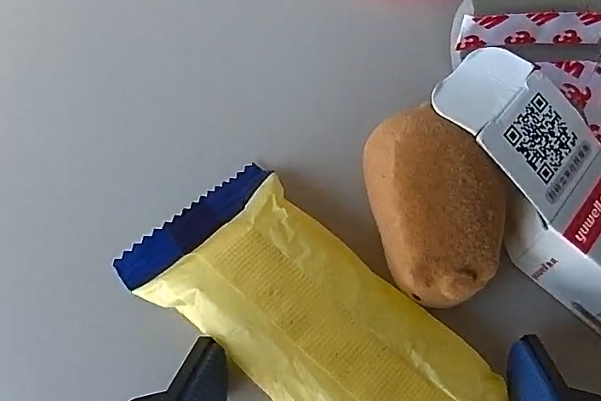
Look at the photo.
Sweeping upward from the bottom border of the picture, would the long yellow wrapper be reached after the brown plush?
(a) yes
(b) no
(b) no

Suppose a robot must pull the brown plush, not push it, so it lines up with the image centre. Which side of the brown plush should the gripper hold, right or left?
(a) right
(b) left
(b) left

